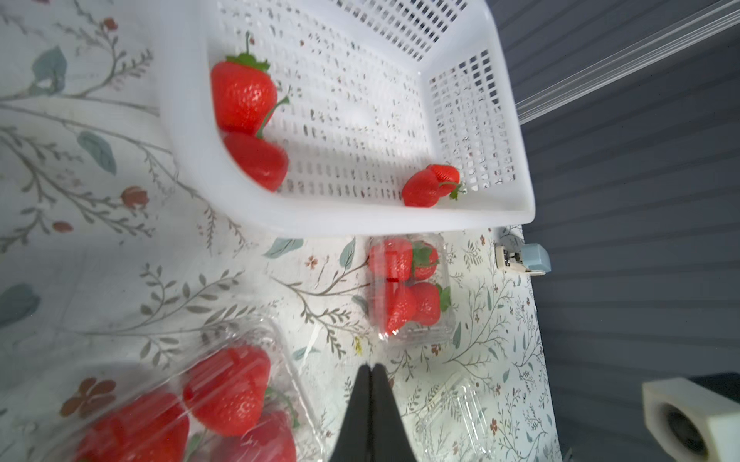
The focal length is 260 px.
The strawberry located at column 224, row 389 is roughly 3.9 cm across.
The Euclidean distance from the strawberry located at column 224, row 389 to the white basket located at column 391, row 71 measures 34.8 cm.
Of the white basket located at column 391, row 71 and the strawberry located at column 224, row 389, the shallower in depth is the strawberry.
